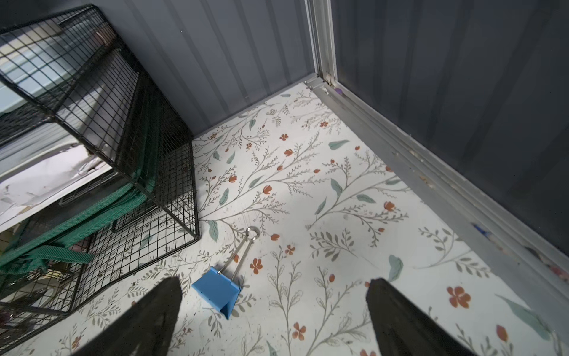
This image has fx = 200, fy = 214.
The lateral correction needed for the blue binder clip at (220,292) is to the left.
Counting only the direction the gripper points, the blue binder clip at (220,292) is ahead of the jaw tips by 8 centimetres.
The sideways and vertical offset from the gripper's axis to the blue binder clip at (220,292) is 6 centimetres left and 12 centimetres down.
